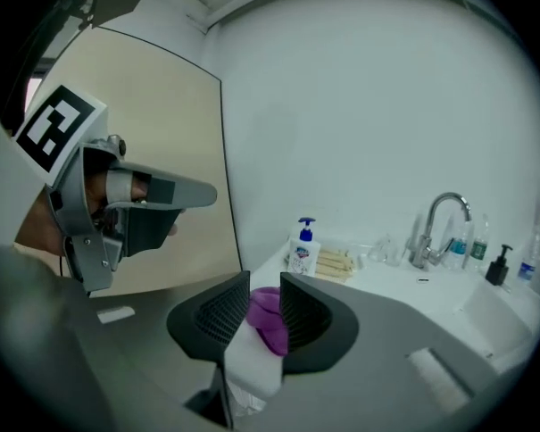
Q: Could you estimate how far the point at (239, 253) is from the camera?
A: About 29.7 inches from the camera.
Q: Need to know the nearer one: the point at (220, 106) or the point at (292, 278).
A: The point at (292, 278) is closer.
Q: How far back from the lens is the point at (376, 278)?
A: It's 12.8 inches away.
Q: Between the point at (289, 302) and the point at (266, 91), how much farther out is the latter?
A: Around 17.4 inches, I think.
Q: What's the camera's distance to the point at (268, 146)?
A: The depth is 23.0 inches.
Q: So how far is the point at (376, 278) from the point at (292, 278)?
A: Close to 15.9 inches.
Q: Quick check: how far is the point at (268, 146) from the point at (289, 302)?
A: About 24.7 inches.
